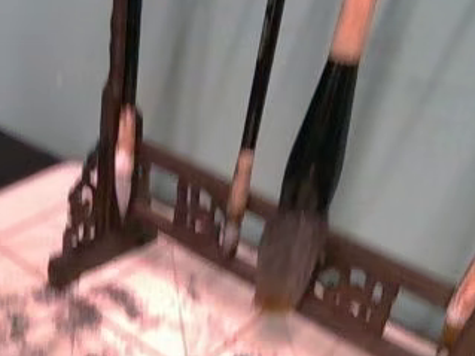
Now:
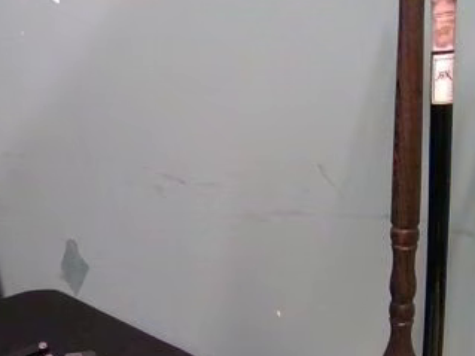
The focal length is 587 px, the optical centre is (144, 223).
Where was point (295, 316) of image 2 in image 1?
[72, 81]
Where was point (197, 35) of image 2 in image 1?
out of view
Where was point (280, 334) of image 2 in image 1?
[60, 98]
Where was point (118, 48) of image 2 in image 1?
out of view
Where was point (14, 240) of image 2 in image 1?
out of view
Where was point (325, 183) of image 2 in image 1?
out of view
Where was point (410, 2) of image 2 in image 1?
out of view
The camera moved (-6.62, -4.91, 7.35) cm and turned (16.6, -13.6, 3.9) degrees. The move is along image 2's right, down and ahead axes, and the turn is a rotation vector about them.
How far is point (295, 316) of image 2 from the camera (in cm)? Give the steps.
Match in image 1: (72, 81)
Lens distortion: small
With the camera's turn undone = (72, 81) rotated by (-16.6, 13.6, -3.9) degrees = (209, 255)
Disparity in x = 209 - 295 = -86 px
Pixels from centre = 209 - 144 = 65 px
Depth = (focal length * move right - pixels from centre * move ahead) / disparity = (587 * (-6.62) - 65 * 7.35) / (-86) = (-3885.94 - 477.75) / (-86) = -4363.69 / (-86) = 50.7 cm
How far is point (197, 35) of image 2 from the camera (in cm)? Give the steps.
Match in image 1: out of view, so can't triangulate
Depth by eye: about 51.6 cm
